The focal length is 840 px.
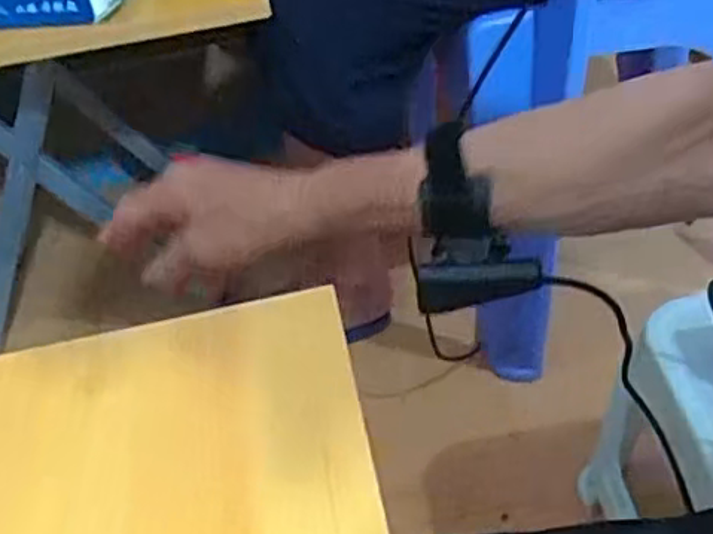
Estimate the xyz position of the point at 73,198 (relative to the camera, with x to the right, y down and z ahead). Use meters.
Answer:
(-0.316, -0.076, 0.975)

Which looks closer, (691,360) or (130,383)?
(130,383)

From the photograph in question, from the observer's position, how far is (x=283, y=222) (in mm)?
444

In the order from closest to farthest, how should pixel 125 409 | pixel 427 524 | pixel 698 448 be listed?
pixel 125 409
pixel 698 448
pixel 427 524

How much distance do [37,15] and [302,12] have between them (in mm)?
227

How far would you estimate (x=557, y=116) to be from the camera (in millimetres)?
411

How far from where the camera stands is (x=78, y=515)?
332mm

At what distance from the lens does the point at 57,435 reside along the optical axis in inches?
14.32

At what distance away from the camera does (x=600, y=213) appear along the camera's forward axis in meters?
0.41

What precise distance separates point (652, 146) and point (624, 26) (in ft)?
1.42

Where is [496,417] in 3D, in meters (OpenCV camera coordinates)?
(0.161, 0.172, 0.948)

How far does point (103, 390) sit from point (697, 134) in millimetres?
288

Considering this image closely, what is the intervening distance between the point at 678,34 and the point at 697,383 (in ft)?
1.18

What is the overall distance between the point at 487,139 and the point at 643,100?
77mm

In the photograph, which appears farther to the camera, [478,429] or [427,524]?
[478,429]

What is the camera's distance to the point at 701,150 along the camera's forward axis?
0.37 meters

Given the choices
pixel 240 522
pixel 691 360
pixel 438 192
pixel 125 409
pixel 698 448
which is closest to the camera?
pixel 240 522

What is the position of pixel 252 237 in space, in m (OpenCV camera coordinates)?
(-0.054, -0.015, 0.450)

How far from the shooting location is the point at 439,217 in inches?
17.01

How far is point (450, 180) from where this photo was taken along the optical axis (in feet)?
1.38

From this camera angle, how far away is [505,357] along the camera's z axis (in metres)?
0.95

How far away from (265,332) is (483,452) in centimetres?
54.7

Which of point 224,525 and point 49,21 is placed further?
point 49,21
